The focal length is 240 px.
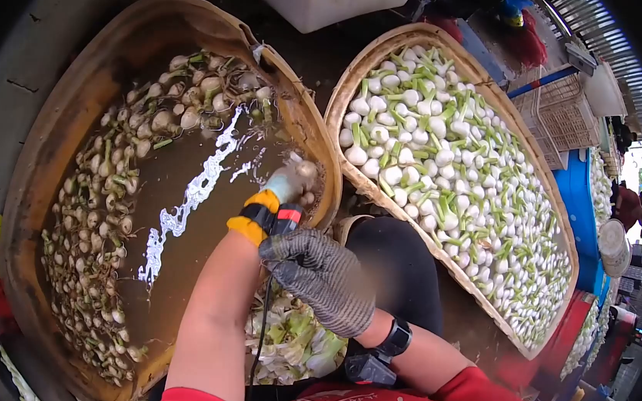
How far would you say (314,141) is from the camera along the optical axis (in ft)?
1.545

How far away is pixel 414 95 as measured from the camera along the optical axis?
55.7 centimetres

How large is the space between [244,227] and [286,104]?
0.922ft

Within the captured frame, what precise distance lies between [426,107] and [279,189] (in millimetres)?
464

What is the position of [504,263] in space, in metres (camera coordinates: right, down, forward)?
(0.614, 0.187, 0.595)

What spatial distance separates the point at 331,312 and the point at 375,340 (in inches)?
3.23

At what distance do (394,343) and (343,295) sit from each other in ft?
0.329

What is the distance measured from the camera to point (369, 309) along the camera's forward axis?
216mm

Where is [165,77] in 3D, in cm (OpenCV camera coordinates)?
(-40.0, -33.7, 46.3)

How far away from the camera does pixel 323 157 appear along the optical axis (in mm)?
477

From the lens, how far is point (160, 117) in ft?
1.499

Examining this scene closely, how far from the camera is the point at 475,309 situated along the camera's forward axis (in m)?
0.870

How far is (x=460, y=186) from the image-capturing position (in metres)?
0.576

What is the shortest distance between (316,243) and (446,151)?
501 millimetres

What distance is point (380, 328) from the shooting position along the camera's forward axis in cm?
22.9

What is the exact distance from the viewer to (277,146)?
50.1 centimetres

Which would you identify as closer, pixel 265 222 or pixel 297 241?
pixel 297 241

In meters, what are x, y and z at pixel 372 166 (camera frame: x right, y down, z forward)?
(0.121, -0.081, 0.554)

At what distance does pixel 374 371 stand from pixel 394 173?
0.450 m
